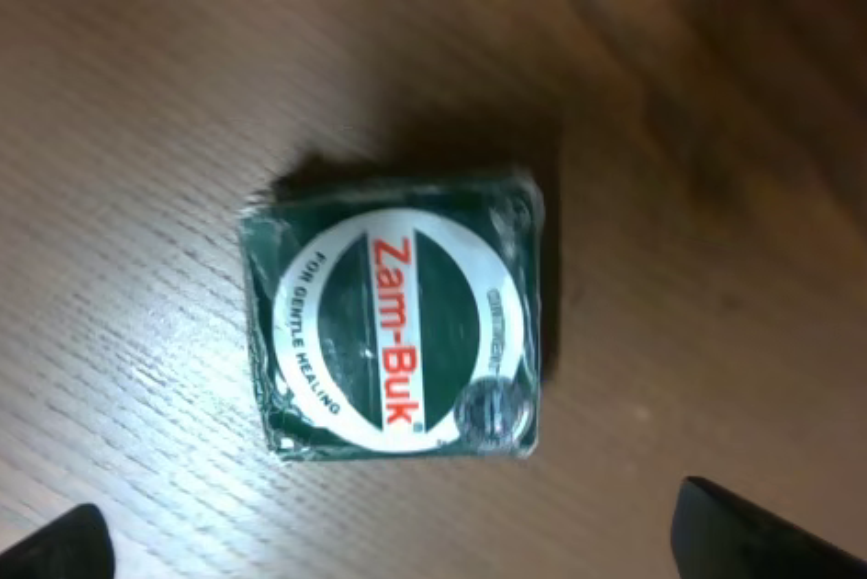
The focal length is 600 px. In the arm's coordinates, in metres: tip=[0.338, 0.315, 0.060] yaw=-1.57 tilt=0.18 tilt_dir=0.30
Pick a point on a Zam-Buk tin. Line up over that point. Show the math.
Zam-Buk tin: at (395, 317)
Spot straight below the gripper: (387, 440)
Gap right in the image ≈ 0.002 m
Gap up in the image ≈ 0.029 m
Image right, in the arm's axes = (cos(yaw), sin(yaw)) = (cos(-1.57), sin(-1.57)) = (0.001, -1.000)
Image up, in the arm's axes = (-sin(yaw), cos(yaw)) = (1.000, 0.001)
Move = gap right * image right + gap up * image up = 0.002 * (0.001, -1.000) + 0.029 * (1.000, 0.001) = (0.029, -0.002) m
Goal = tip + move = (0.338, 0.315) + (0.029, -0.002) = (0.367, 0.313) m
Length of the move = sqrt(0.029^2 + (-0.002)^2) = 0.029 m
Lined up already (within 0.02 m)? 0.029 >= 0.02, so no
